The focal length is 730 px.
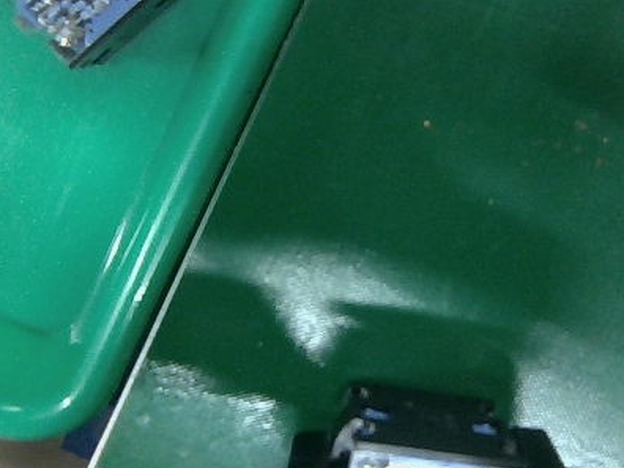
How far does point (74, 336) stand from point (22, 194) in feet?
0.15

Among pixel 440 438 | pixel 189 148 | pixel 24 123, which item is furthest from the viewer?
pixel 24 123

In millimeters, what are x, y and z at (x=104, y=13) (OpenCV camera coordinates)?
(-50, -54, 181)

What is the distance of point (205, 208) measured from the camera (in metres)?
0.20

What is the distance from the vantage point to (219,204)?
21.2 cm

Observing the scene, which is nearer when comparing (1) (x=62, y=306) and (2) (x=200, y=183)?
(2) (x=200, y=183)

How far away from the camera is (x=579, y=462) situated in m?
0.23

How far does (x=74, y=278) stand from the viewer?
0.740 ft

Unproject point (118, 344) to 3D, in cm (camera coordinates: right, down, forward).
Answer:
(-5.3, 3.0, 20.6)

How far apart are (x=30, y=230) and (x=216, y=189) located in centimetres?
6.0

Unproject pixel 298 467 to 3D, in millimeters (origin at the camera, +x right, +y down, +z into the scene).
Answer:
(-2, 45, 142)

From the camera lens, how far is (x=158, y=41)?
208 mm

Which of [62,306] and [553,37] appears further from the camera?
[62,306]

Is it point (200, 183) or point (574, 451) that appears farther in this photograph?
point (574, 451)

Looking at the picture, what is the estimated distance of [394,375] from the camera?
22.5cm

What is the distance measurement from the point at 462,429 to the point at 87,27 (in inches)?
5.13

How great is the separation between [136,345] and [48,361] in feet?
0.10

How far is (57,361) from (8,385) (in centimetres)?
1.4

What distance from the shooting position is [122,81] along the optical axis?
0.694ft

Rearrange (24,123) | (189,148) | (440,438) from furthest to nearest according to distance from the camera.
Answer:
1. (24,123)
2. (189,148)
3. (440,438)

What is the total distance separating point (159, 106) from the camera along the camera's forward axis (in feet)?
0.70

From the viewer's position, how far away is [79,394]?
0.21m

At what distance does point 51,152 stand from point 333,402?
0.11 m
